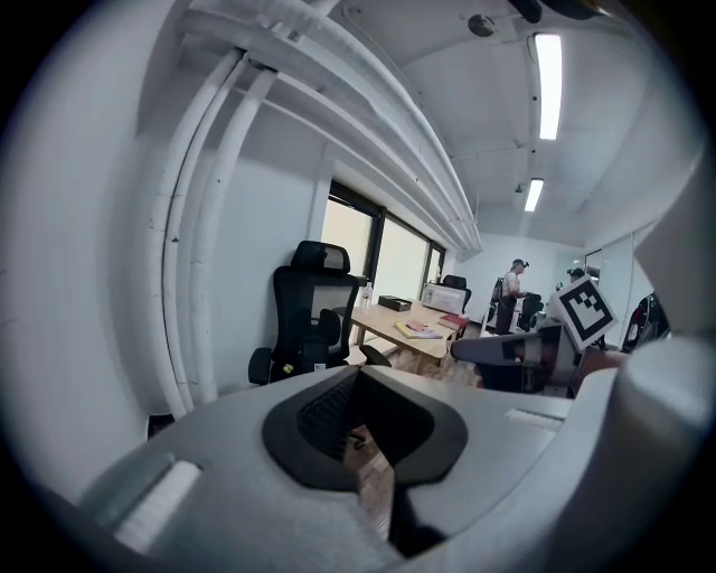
**Question:** For this image, determine the depth of the point at (322, 137). Use metres. No need to be exact.
**Answer:** 0.9m

**Question:** Checking: how far is the point at (458, 319) from my camera right now, in metres? No need to be exact.
**Answer:** 1.3m

**Question:** How long would a straight line from the point at (333, 292) to the point at (463, 213) be, in metres? No need to be exact.
**Answer:** 2.1m

**Question:** How far is the point at (358, 213) from where the picture was taken, in metres? No need to be exact.
**Answer:** 1.7m

**Question:** Need depth of the point at (333, 292) from the camera. Use metres. No need to be exact.
**Answer:** 1.1m

**Question:** How much farther away does the point at (463, 213) sit than the point at (429, 357), in metres? No need to be exact.
**Answer:** 1.2m

**Question:** Depth to the point at (434, 317), please. Use metres. No need to be exact.
**Answer:** 1.4m

